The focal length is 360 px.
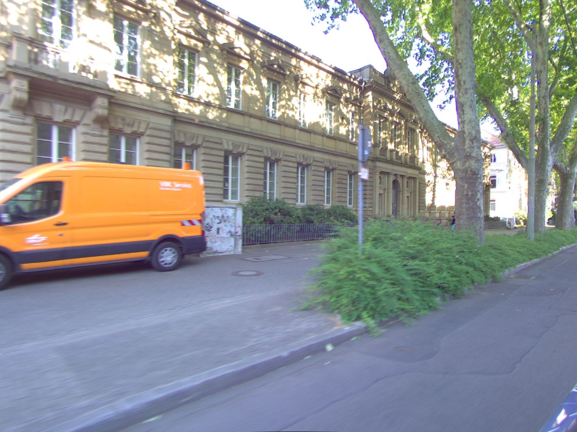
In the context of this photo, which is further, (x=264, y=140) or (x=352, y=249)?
(x=264, y=140)

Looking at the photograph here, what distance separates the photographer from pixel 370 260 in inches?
224

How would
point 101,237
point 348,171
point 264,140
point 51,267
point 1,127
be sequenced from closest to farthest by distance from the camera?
point 51,267
point 101,237
point 1,127
point 264,140
point 348,171

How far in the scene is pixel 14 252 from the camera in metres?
6.58

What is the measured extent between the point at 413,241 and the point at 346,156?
17.4 meters

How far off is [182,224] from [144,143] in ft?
20.7

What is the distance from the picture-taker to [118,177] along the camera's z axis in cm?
782

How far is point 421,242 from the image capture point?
21.9ft

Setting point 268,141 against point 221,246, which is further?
point 268,141

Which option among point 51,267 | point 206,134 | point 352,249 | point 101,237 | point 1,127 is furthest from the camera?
point 206,134

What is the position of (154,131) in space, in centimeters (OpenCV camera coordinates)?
(-512, -315, 1385)

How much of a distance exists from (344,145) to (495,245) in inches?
592

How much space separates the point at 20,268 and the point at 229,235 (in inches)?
235

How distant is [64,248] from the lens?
7.07 meters

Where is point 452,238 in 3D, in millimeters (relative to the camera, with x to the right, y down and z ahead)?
(3556, 461, 7672)

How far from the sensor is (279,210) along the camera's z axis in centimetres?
1589

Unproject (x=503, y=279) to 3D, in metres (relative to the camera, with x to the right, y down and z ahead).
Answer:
(5.15, 1.47, 8.47)

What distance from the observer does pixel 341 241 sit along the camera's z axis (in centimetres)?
663

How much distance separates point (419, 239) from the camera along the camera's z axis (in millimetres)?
7113

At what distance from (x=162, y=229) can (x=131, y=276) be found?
124 centimetres

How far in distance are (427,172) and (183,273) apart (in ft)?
96.5

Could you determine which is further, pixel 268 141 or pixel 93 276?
pixel 268 141

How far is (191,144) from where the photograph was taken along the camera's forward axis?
15.7 meters
